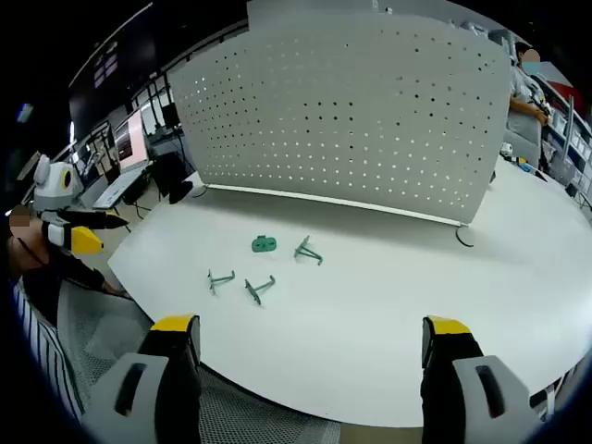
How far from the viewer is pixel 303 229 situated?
0.359 m

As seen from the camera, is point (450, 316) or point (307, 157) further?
point (307, 157)

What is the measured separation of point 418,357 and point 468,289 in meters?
0.140

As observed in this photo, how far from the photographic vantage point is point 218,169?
0.469 meters

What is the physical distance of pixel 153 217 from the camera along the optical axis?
47.0cm

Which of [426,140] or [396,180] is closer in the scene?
[426,140]

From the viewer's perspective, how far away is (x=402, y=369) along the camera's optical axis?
0.168 metres

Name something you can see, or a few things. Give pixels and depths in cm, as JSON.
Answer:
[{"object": "white worktop", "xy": [388, 306], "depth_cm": 23.5}]

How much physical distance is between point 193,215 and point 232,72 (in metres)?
0.349

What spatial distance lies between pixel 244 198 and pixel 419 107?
41.6 centimetres

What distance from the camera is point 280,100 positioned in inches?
11.34

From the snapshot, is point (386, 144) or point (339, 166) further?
point (339, 166)

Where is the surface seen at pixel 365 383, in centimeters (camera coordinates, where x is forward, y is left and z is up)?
(16.6, -6.7, -18.1)

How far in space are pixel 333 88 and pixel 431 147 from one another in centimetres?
18.1

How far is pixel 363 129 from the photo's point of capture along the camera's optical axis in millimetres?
279

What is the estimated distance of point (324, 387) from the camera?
17.0 centimetres

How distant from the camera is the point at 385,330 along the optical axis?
0.693 feet

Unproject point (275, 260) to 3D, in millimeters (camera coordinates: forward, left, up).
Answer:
(314, 53, -54)
